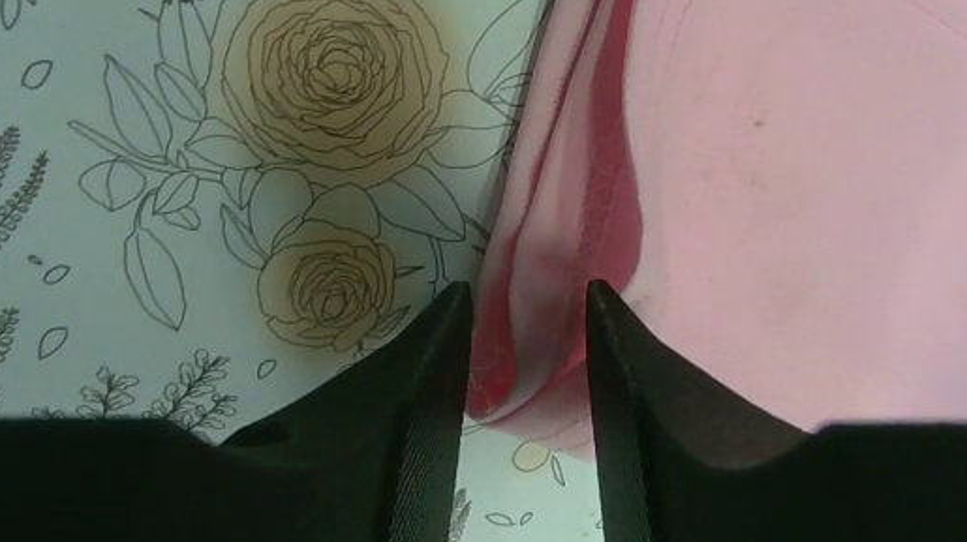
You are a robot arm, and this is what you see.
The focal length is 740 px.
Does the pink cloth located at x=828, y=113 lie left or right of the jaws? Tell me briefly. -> Right, judging by the image.
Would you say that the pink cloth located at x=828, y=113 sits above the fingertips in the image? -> Yes.
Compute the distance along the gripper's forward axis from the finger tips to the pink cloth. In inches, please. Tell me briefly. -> Estimated 1.6 in.
